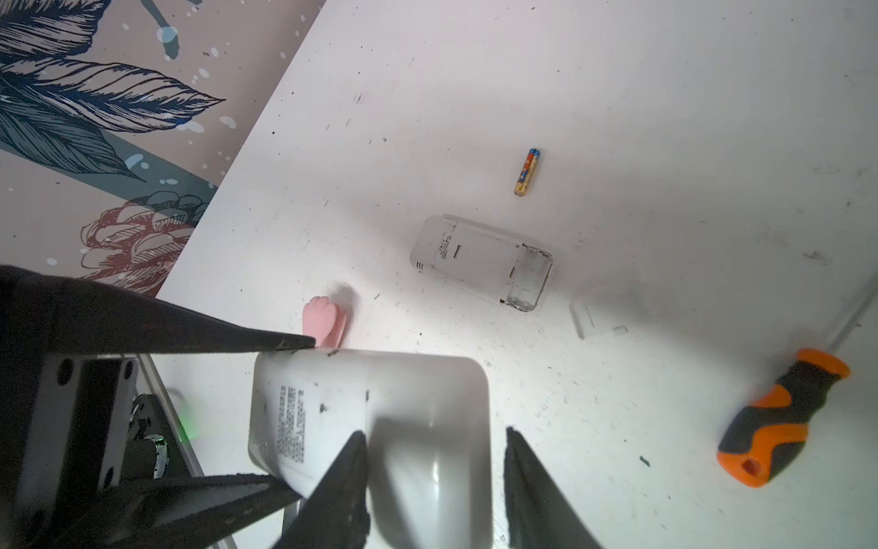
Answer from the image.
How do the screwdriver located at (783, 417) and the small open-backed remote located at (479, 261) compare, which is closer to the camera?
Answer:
the screwdriver
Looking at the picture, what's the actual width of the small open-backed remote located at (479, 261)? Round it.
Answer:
6 centimeters
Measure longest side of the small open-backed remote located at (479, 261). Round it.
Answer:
13 centimeters
